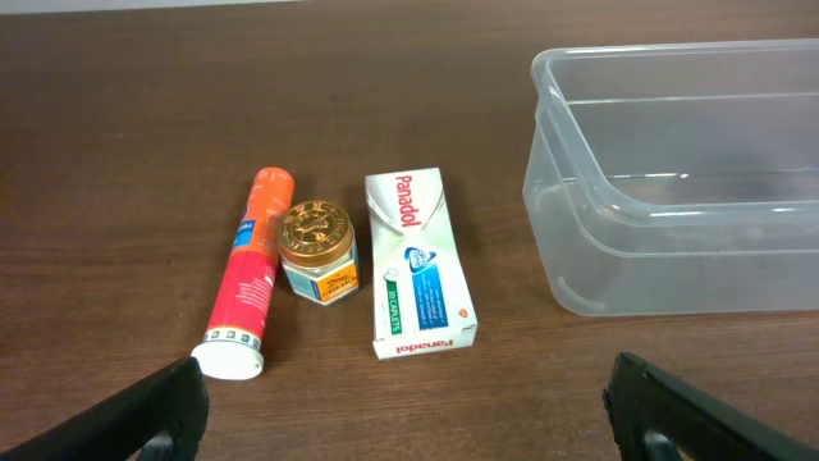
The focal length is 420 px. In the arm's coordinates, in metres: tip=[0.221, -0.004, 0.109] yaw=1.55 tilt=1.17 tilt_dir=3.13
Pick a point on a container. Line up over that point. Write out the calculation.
Container: pixel (672, 185)
Where the gripper would land: below the picture
Offset right in the picture ≈ 0.194 m
Offset up in the picture ≈ 0.193 m
Picture right, in the arm's axes = (cos(yaw), sin(yaw)) = (cos(1.55), sin(1.55)) = (0.021, 1.000)
Picture up, in the arm's axes = (-sin(yaw), cos(yaw)) = (-1.000, 0.021)
Move = offset right × picture right + offset up × picture up = 0.194 × (0.021, 1.000) + 0.193 × (-1.000, 0.021) = (-0.189, 0.198) m
Goal = tip + move = (0.221, -0.004) + (-0.189, 0.198) = (0.032, 0.194) m
Distance to move = √((-0.189)² + 0.198²) = 0.274 m
Lined up already (within 0.02 m)? 0.274 ≥ 0.02, so no
